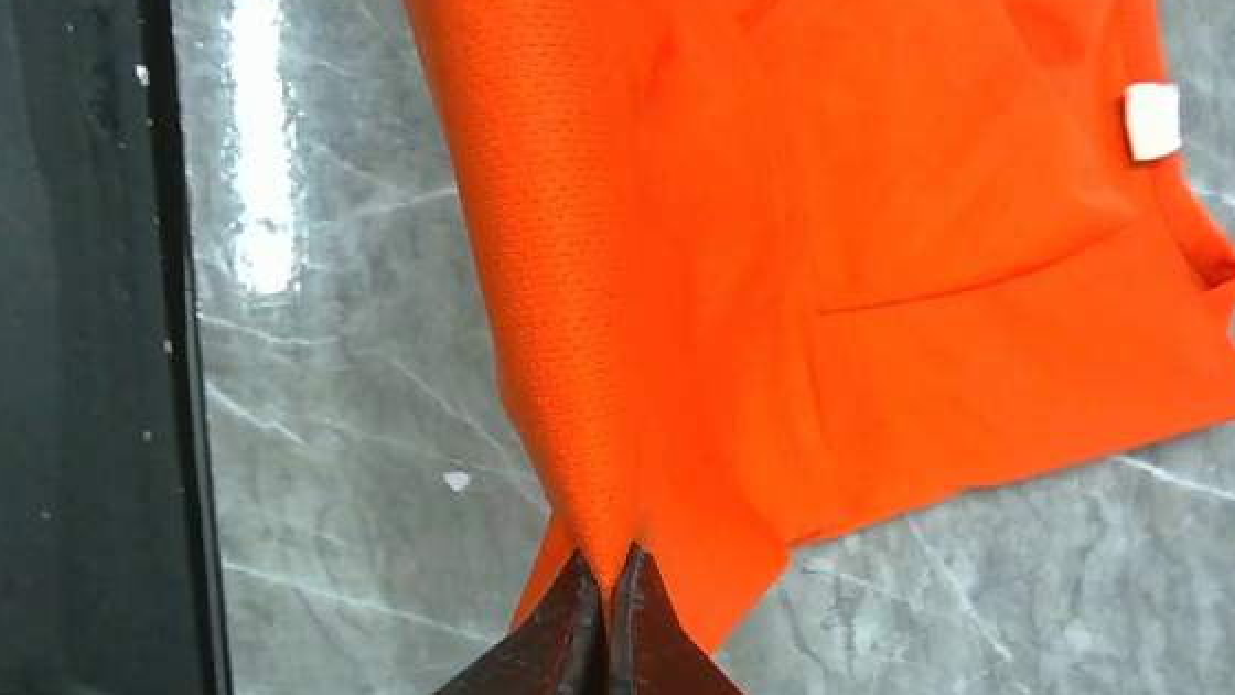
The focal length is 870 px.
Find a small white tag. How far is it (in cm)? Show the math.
Location: (1152, 102)
Edge pixels: (1151, 82), (1154, 159)
Size in pixels = sqrt((1154 - 1151)^2 + (159 - 82)^2) = 77 px
True size ≈ 2.7 cm
Depth = focal length * true size / size in pixels = 870 * 2.7 / 77 = 30.5 cm
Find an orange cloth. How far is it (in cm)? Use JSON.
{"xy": [830, 257], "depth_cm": 28.8}
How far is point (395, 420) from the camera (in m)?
0.27
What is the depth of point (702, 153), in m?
0.28
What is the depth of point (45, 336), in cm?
24.8
